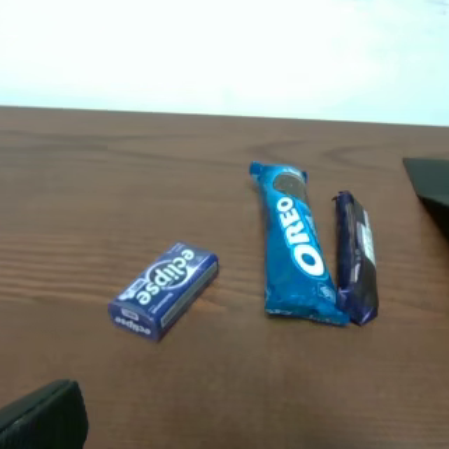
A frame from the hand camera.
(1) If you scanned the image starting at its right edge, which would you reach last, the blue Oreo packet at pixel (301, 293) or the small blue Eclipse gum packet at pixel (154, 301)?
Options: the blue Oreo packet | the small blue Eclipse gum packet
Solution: the small blue Eclipse gum packet
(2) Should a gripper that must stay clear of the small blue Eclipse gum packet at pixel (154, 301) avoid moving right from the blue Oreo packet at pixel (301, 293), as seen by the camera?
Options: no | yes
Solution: no
